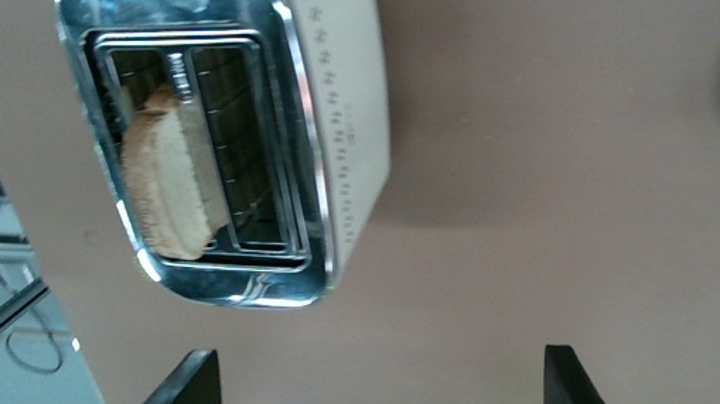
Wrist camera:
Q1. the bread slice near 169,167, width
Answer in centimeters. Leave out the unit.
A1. 5.7

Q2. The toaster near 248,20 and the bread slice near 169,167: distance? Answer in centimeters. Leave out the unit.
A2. 9.8

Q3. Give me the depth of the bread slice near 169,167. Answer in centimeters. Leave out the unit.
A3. 31.5

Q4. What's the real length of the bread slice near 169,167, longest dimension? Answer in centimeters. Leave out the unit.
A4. 10.2

